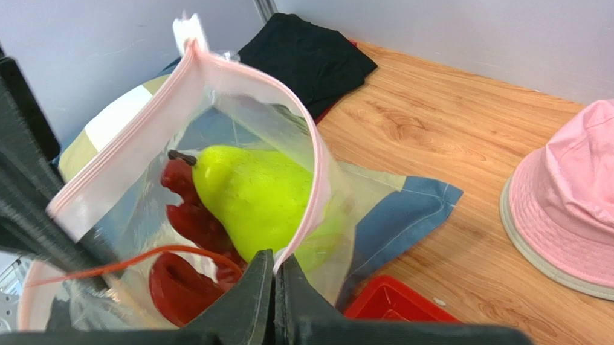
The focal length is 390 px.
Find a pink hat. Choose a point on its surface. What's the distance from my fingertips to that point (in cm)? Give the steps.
Where the fingertips would meet: pixel (271, 259), depth ≈ 14.9 cm
Pink hat: pixel (582, 196), depth ≈ 40.4 cm
Ahead = object depth − fingertip depth = 40.4 − 14.9 = 25.5 cm
Right of the fingertips ≈ 32.6 cm
Down from the fingertips ≈ -3.5 cm
Distance = √(ahead² + right² + down²) = √(25.5² + 32.6² + (-3.5)²) = 41.5 cm
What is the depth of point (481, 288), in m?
0.492
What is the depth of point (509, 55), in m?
0.589
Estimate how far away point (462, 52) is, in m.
0.646
